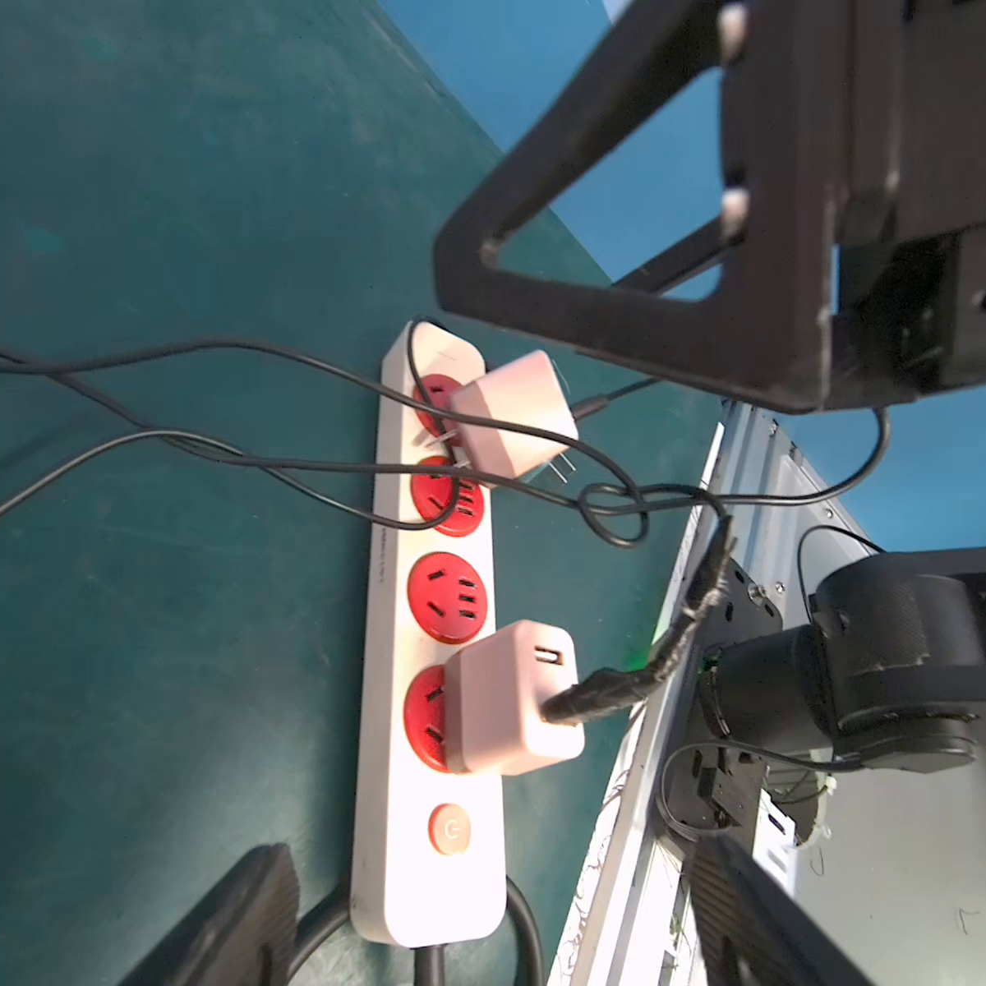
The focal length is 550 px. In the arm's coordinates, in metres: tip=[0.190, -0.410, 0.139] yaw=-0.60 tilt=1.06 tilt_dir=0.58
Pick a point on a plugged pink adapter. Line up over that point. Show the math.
Plugged pink adapter: at (510, 700)
Spot straight below the gripper: (290, 832)
Error right in the image ~ 0.041 m
Error up in the image ~ 0.034 m
Image right, in the arm's axes = (cos(yaw), sin(yaw)) = (cos(-0.60), sin(-0.60)) = (0.825, -0.565)
Image up, in the arm's axes = (-sin(yaw), cos(yaw)) = (0.565, 0.825)
Move = error right * image right + error up * image up = 0.041 * (0.825, -0.565) + 0.034 * (0.565, 0.825) = (0.053, 0.005) m
New position = tip + move = (0.190, -0.410) + (0.053, 0.005) = (0.243, -0.405) m
Length of the move = sqrt(0.053**2 + 0.005**2) = 0.053 m
Lined up before moving (within 0.02 m)? 0.053 >= 0.02, so no
